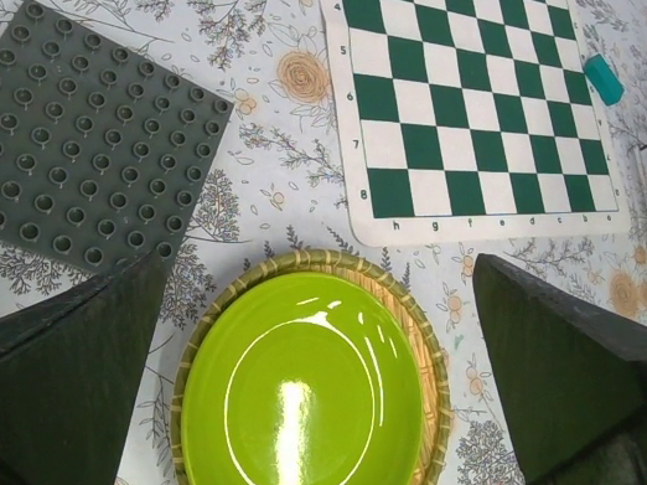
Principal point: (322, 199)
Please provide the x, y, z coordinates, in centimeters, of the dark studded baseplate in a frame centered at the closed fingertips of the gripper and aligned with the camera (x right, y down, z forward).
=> (-13.1, -3.6, 12.7)
